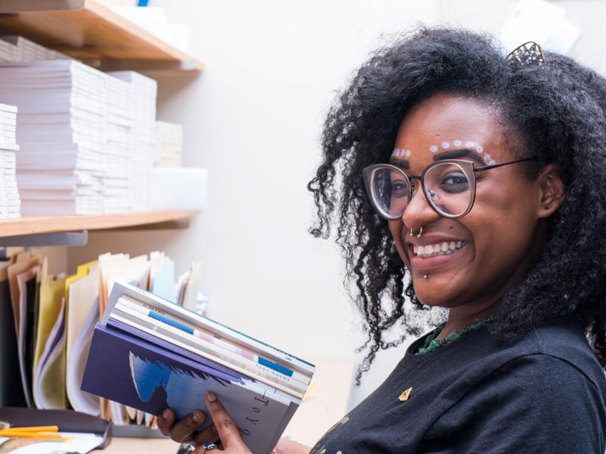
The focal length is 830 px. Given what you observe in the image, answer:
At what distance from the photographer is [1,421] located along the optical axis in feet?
5.34

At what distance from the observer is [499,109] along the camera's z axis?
111 centimetres

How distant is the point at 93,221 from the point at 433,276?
93 centimetres

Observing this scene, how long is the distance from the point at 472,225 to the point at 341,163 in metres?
0.46

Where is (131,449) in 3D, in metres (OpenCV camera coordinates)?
(-0.34, 0.44, 1.64)

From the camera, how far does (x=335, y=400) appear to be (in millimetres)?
2235

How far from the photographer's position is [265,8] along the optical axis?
2738 millimetres

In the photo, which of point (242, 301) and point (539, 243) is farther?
point (242, 301)

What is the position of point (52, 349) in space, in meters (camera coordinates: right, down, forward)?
(-0.53, 0.26, 1.75)

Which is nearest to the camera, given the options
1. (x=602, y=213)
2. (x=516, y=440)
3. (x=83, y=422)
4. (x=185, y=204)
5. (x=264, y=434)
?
(x=516, y=440)

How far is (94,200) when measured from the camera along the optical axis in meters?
1.86

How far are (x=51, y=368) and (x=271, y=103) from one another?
4.28ft

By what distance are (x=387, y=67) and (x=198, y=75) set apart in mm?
1605

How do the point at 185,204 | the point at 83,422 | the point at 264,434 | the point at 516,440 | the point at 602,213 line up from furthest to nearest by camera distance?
the point at 185,204, the point at 83,422, the point at 264,434, the point at 602,213, the point at 516,440

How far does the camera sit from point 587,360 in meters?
0.96

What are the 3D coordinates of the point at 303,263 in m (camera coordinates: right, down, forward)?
(0.00, 0.12, 2.78)

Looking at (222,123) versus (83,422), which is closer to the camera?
(83,422)

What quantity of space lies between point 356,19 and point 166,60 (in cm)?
63

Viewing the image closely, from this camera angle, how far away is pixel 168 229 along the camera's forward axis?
2793 mm

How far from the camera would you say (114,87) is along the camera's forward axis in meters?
1.98

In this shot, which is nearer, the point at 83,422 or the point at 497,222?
the point at 497,222

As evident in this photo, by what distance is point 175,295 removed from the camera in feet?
6.87

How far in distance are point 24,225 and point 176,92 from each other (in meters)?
1.42
